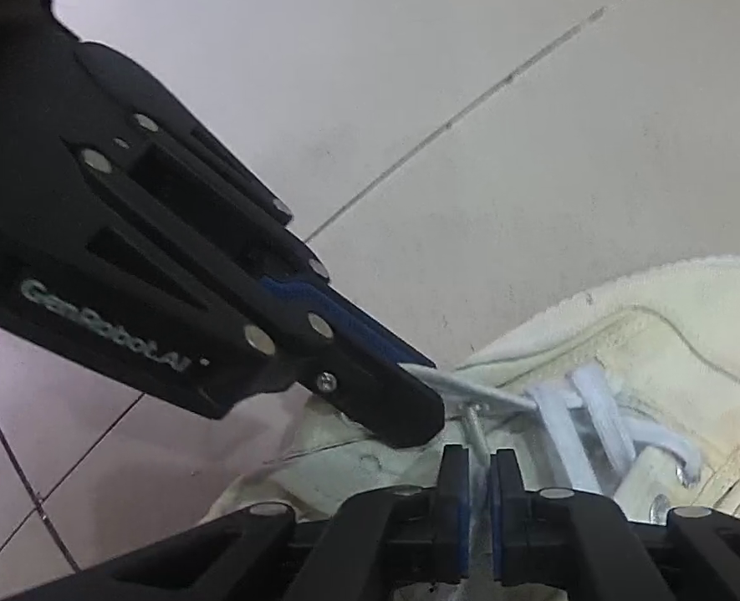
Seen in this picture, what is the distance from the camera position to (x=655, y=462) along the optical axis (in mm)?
146

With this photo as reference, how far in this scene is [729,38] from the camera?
1.008 ft

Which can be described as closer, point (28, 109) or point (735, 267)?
point (28, 109)

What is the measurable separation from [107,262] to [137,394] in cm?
15.3

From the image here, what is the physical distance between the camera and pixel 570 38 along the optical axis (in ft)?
1.055

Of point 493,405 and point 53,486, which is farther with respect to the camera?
point 53,486

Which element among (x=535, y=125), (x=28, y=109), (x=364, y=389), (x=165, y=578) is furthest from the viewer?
(x=535, y=125)

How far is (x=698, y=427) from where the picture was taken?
0.164 metres

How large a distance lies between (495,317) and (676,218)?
0.095 m

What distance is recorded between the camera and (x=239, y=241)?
0.169 meters

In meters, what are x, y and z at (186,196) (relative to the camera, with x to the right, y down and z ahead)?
(-0.051, -0.028, 0.163)

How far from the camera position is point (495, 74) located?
0.313 metres

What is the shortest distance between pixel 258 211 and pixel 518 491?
10.5cm

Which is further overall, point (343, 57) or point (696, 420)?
point (343, 57)

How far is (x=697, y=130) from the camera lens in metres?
0.271

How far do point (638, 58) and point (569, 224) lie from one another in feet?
0.433

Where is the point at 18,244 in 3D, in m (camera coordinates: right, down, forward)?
(-0.058, -0.009, 0.089)

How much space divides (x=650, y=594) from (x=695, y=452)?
0.104m

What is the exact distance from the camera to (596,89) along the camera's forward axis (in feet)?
0.973

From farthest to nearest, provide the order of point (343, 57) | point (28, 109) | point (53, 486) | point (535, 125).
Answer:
point (343, 57), point (535, 125), point (53, 486), point (28, 109)

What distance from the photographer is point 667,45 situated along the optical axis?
309mm

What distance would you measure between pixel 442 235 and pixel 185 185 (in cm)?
12.9

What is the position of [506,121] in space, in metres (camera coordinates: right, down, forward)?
(0.065, -0.089, 0.292)
